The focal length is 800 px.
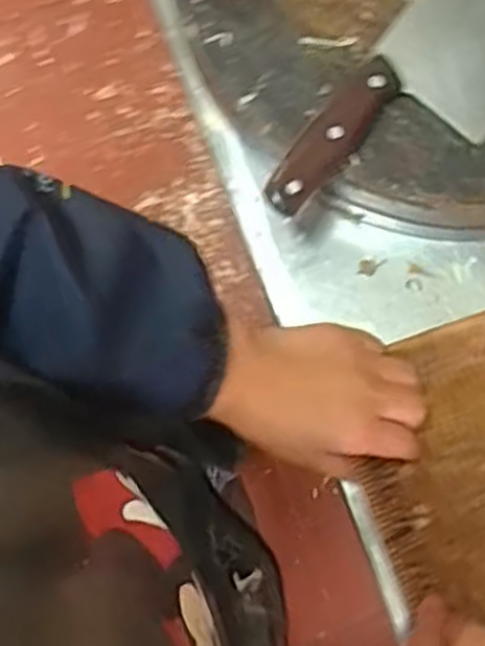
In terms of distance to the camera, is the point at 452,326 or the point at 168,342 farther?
the point at 452,326

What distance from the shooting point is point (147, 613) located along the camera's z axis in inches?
11.50

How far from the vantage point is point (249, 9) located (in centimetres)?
52.5

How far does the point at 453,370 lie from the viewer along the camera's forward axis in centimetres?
51.9

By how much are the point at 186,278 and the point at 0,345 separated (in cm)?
8.9

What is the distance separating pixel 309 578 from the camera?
1.307 metres

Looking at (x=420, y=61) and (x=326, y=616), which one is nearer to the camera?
(x=420, y=61)

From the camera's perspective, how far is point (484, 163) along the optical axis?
49.1 centimetres

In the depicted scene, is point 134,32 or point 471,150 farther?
point 134,32

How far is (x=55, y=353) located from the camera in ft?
1.155

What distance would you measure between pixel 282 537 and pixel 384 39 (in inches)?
38.80

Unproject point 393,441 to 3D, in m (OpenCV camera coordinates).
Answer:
(0.084, 0.065, 0.445)

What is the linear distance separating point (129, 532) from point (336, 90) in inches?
12.14

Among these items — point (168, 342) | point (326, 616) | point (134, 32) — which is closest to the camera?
point (168, 342)

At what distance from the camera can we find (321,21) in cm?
52.3

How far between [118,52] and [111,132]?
0.494 feet

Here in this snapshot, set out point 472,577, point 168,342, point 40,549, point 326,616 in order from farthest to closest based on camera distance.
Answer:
point 326,616
point 472,577
point 168,342
point 40,549

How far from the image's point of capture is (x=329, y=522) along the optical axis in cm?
130.5

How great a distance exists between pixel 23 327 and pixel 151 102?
1.195 metres

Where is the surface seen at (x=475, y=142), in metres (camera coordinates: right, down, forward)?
(0.148, -0.114, 0.492)

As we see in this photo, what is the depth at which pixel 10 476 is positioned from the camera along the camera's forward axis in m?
0.274

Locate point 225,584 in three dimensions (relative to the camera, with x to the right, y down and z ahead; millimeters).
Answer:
(-8, 136, 437)

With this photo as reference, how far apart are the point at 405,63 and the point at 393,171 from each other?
0.070 meters
